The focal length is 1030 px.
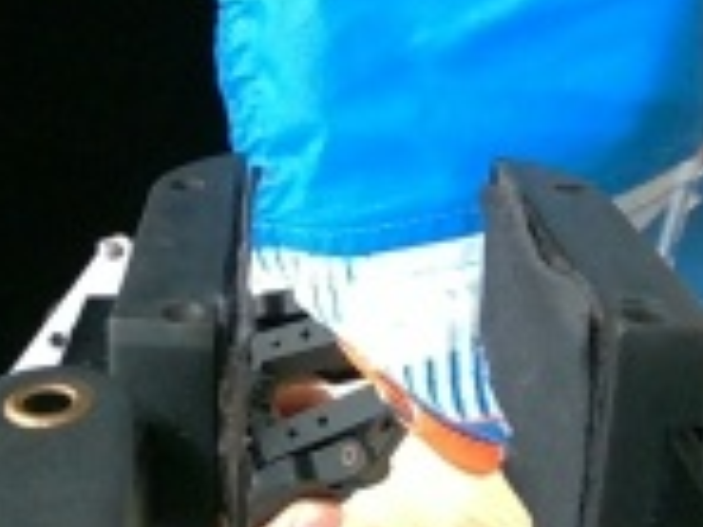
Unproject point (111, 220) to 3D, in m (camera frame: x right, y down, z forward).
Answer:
(-0.316, -0.057, 1.338)

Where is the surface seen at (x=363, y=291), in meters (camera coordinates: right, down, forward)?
(0.001, 0.004, 0.146)

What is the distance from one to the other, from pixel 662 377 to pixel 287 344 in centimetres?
24.7

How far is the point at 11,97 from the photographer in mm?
1208

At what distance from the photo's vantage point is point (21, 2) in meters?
1.167

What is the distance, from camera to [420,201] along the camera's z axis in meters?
0.131

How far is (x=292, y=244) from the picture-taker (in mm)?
147

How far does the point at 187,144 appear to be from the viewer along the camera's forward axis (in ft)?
4.425

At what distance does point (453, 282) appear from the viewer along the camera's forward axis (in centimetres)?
14.1

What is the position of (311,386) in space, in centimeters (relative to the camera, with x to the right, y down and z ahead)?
(-1.3, 3.9, 33.4)

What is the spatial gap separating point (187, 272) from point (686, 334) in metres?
0.038

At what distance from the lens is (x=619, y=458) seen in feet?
0.261

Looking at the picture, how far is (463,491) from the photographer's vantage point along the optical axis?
0.435 meters

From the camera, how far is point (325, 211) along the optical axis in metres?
0.140
